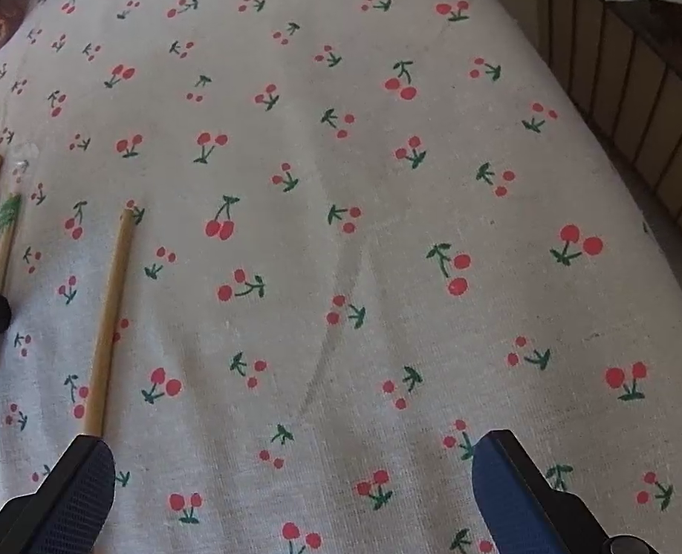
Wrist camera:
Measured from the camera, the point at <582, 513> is 8.4 cm away.
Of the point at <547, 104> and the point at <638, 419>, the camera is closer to the point at <638, 419>.
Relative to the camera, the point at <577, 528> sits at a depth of 8.1 cm.
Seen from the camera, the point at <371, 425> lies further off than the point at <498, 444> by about 6.2 cm.
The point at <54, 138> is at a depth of 24.5 cm.
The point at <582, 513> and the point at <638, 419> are 7.8 cm apart.
